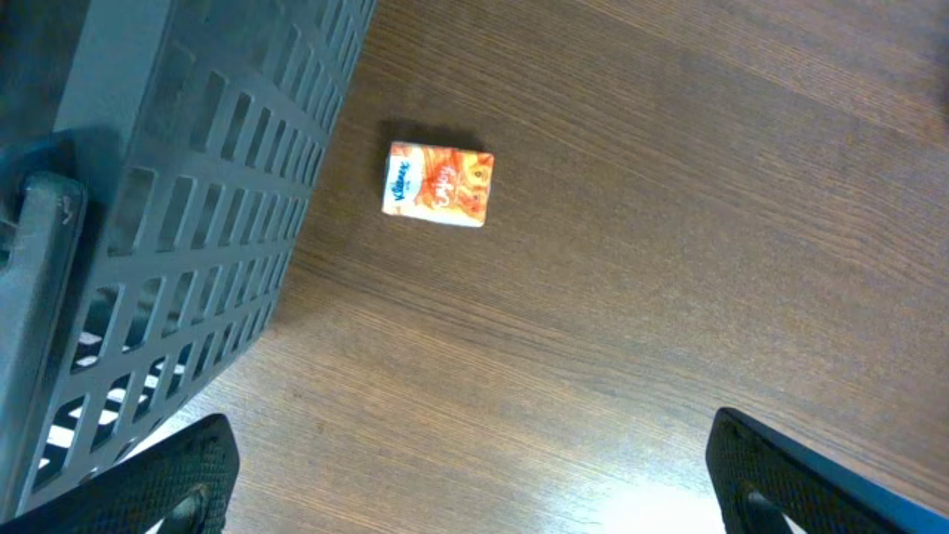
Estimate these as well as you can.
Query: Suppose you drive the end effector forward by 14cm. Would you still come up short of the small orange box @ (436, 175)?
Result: Yes
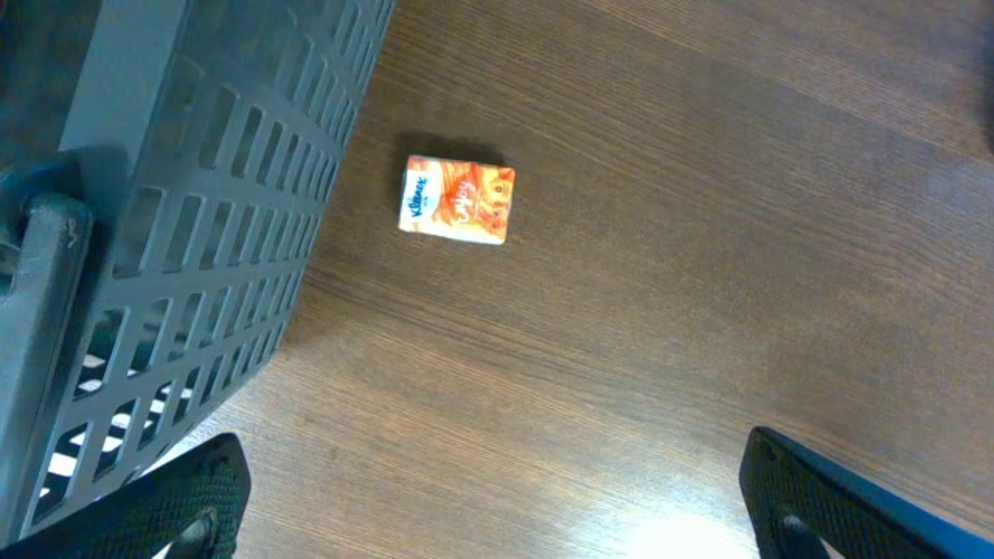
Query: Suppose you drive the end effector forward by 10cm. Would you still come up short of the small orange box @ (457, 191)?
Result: Yes
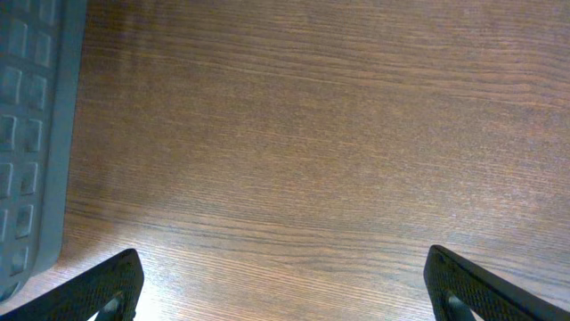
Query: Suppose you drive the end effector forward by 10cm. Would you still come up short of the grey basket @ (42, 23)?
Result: Yes
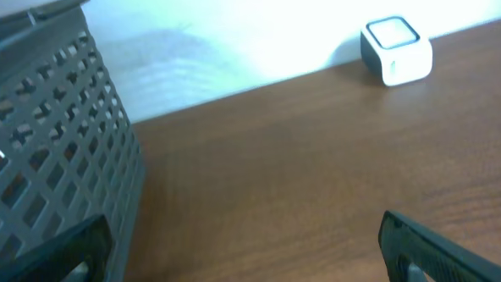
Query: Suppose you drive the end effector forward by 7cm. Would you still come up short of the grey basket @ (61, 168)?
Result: Yes
